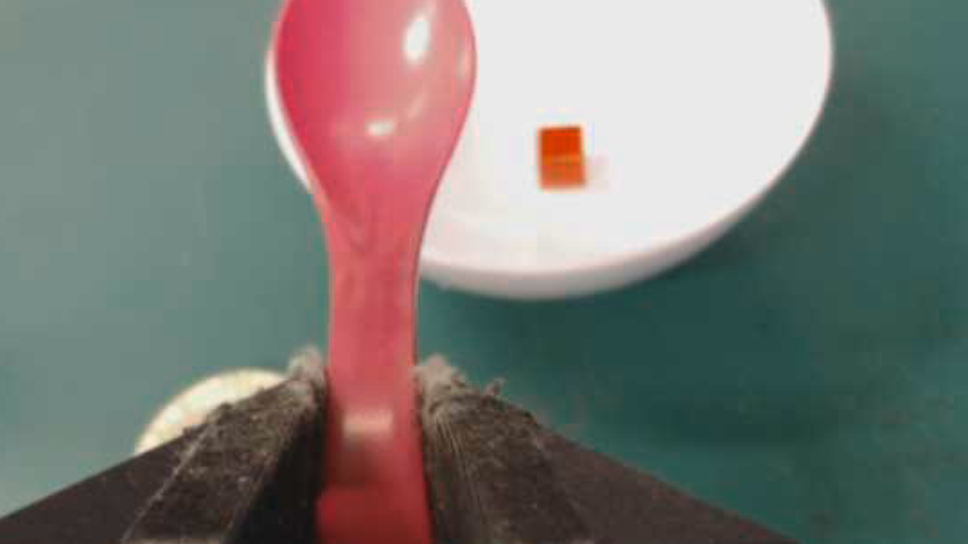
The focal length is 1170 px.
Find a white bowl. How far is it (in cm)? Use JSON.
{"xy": [667, 31], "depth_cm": 37.8}
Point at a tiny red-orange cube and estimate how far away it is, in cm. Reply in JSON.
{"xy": [563, 144], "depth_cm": 37.1}
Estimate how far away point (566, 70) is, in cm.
40.1
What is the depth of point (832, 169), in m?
0.381
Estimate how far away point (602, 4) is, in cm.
38.9
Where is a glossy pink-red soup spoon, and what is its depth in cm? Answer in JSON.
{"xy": [376, 58], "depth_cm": 17.4}
